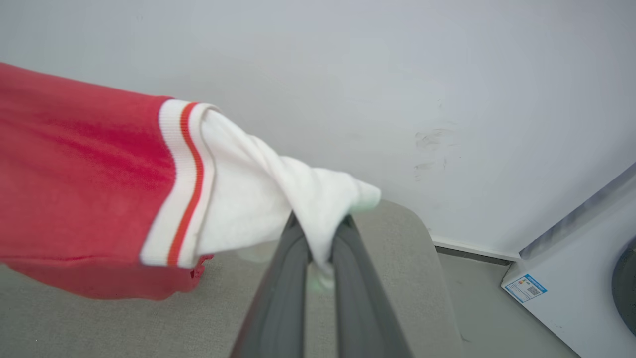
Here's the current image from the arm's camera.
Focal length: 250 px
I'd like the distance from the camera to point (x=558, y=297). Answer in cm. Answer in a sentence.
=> It's about 70.8 cm away.
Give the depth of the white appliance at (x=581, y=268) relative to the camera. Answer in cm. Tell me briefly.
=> 64.8 cm.
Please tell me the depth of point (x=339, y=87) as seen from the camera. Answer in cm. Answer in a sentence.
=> I'd say 55.8 cm.
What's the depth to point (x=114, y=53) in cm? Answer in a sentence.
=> It's about 56.5 cm away.
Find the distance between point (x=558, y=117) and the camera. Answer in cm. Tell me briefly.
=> 53.9 cm.
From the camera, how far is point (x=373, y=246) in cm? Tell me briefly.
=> Approximately 46.3 cm.
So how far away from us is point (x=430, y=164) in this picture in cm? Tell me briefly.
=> 66.3 cm.
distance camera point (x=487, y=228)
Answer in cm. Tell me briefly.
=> Approximately 79.9 cm.
